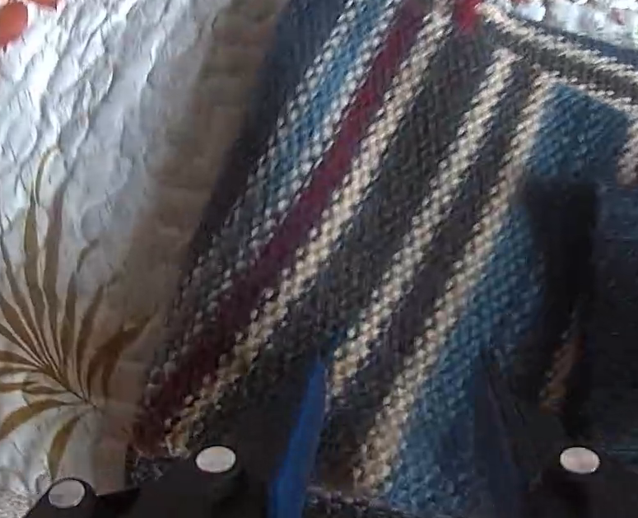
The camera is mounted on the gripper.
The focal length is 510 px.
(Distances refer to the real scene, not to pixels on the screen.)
[request] For the log: distance between point column 15, row 262 and point column 155, row 353?
[reply] 6.8 centimetres
[request] Can you see whether point column 280, row 296 or point column 15, row 262 is farther from the camera?
[reply] Point column 15, row 262
[request] From the camera, how far is point column 313, row 319?
[reply] 14.1 centimetres
